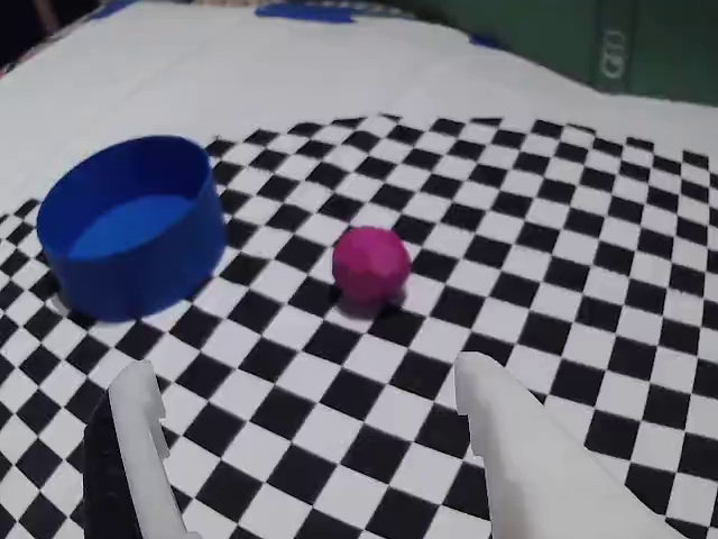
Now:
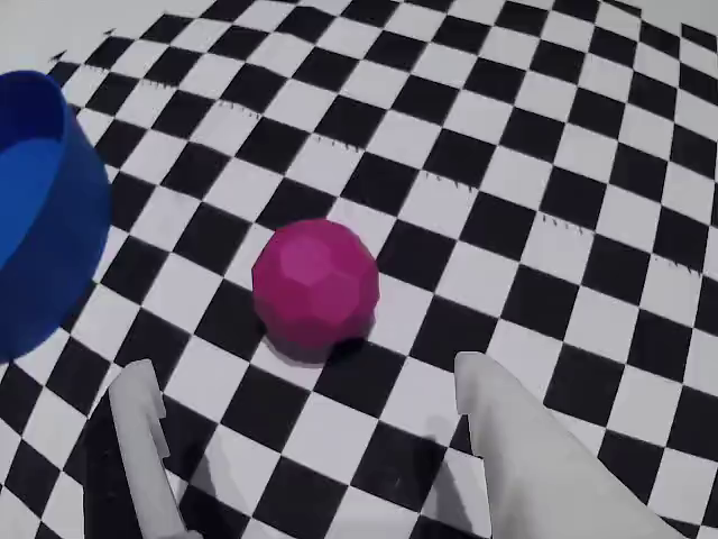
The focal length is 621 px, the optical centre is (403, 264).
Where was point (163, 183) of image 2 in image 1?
[266, 224]
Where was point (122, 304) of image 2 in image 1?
[235, 287]
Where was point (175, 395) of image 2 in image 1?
[269, 337]
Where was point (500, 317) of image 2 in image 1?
[488, 296]
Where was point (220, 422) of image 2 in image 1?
[301, 350]
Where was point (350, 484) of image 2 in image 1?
[388, 383]
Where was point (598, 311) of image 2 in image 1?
[553, 295]
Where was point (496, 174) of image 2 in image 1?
[486, 226]
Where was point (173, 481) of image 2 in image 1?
[262, 384]
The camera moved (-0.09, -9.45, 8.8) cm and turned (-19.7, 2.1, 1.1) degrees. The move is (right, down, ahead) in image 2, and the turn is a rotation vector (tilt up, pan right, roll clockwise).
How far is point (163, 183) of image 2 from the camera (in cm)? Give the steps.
Match in image 1: (266, 224)
Lens distortion: too large to triangulate
Estimated depth ~ 19.6 cm
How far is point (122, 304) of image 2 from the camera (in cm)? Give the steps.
Match in image 1: (235, 287)
Lens distortion: too large to triangulate
Estimated depth ~ 17.6 cm
